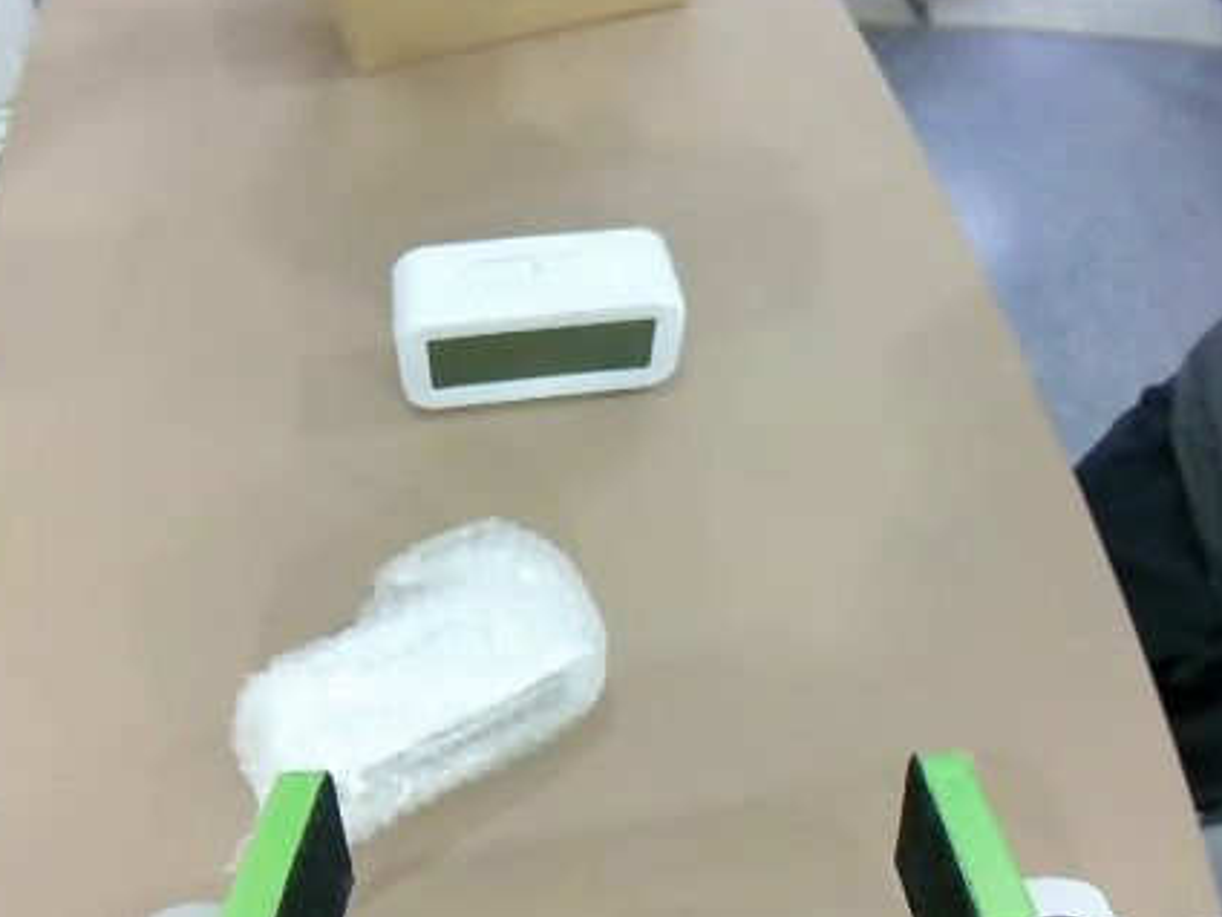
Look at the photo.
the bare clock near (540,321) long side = 13 centimetres.
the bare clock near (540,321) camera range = 47 centimetres.
